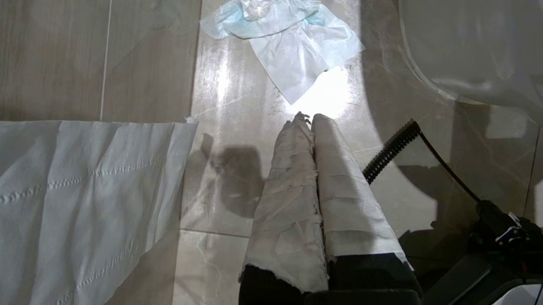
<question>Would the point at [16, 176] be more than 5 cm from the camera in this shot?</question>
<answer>Yes</answer>
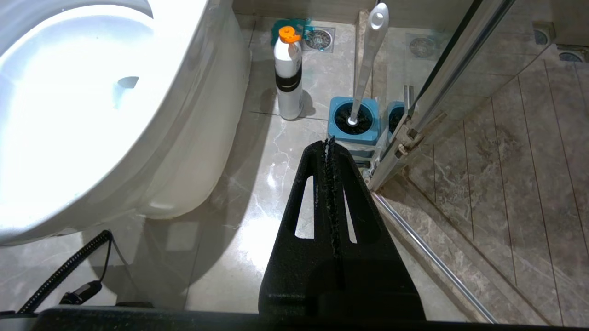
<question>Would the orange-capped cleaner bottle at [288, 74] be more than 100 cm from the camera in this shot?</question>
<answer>No</answer>
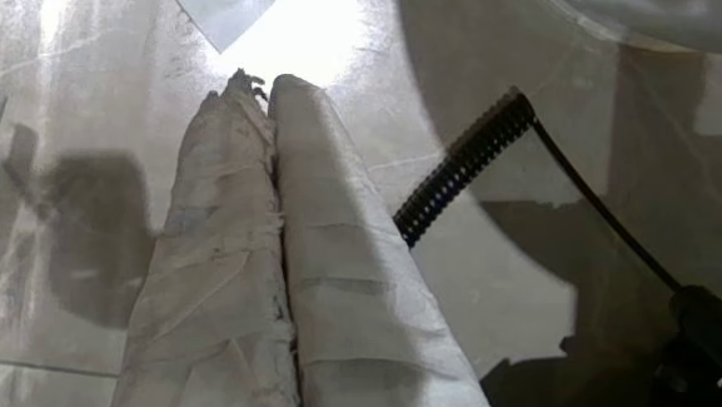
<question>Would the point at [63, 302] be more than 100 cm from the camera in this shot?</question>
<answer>No</answer>
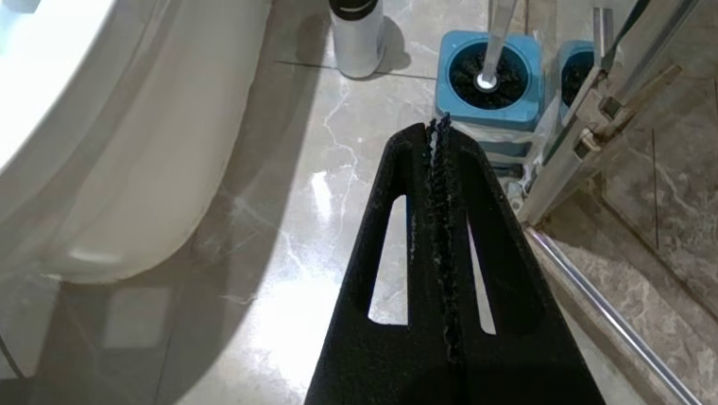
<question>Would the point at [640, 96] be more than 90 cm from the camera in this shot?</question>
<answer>No</answer>
